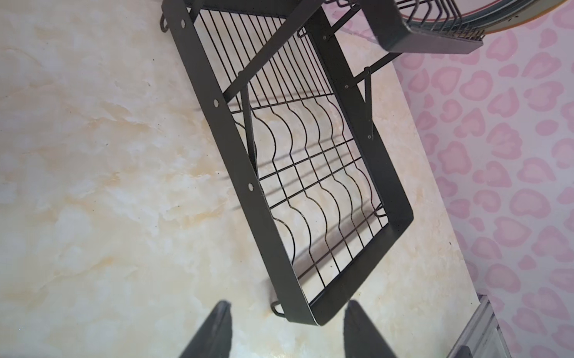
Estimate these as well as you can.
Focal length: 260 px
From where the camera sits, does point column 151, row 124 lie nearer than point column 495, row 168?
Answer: yes
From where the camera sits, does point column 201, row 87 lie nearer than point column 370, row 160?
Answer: yes
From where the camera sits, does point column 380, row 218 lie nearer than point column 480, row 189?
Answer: yes
